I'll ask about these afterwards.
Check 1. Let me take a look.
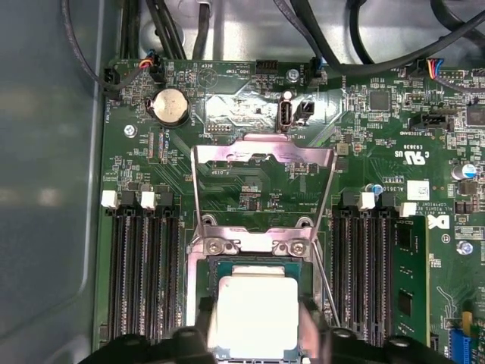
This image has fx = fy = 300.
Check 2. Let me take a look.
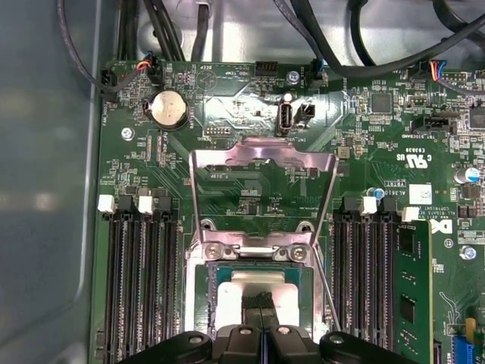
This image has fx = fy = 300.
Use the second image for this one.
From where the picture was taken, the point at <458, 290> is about 16.8 cm away.
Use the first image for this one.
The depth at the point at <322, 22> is 19.5 cm.
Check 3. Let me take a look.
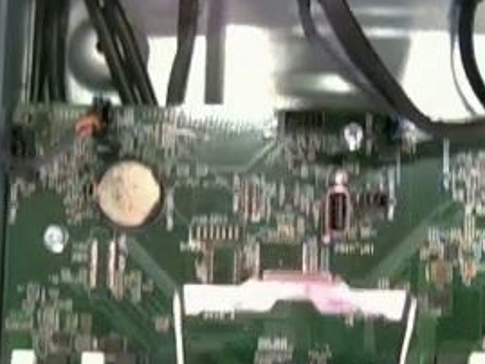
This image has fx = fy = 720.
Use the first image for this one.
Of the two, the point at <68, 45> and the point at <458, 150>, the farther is the point at <458, 150>.
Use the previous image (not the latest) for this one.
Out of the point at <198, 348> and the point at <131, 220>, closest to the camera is the point at <198, 348>.
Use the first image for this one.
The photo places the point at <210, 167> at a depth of 17.4 cm.
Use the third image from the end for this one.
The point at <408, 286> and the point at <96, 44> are 21.3 cm apart.
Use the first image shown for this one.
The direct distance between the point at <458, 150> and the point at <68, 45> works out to 22.0 cm.
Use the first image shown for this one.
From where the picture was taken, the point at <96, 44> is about 16.9 cm away.
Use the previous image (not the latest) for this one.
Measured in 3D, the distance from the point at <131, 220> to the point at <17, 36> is 9.4 cm.
